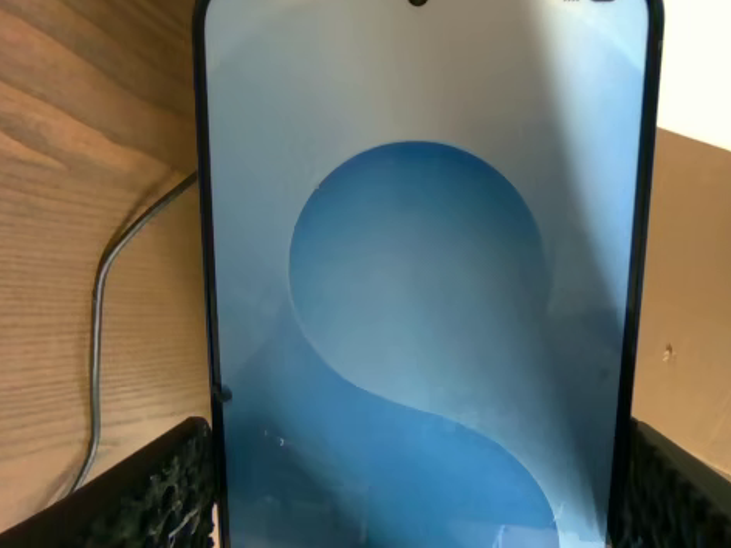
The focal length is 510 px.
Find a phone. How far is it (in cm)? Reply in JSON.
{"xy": [426, 119], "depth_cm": 8.3}
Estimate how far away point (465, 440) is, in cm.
9.3
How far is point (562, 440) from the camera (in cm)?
9.1
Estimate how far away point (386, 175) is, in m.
0.085
